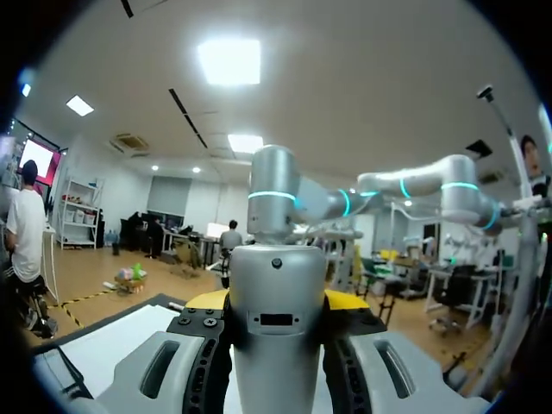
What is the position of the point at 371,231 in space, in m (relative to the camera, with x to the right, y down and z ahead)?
(2.441, 0.484, 4.483)

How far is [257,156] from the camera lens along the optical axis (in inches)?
14.80

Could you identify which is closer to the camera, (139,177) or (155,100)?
(155,100)

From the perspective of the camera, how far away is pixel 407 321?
5.905 feet

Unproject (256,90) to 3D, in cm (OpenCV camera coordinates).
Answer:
(-27.7, -143.2, 175.7)

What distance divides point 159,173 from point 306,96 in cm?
489.7

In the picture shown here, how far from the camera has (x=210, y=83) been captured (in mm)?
1602

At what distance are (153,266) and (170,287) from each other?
1.208 m

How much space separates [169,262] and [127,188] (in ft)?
8.454

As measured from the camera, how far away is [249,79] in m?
1.528

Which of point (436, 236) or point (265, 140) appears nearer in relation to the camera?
point (265, 140)

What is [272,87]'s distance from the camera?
1706 mm

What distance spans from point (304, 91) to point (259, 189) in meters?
1.933

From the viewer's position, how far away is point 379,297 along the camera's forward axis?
3.057 metres

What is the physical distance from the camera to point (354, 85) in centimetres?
146.6

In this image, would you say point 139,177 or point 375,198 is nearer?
point 375,198

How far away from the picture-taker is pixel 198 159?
377.5 centimetres

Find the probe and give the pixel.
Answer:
[276, 346]
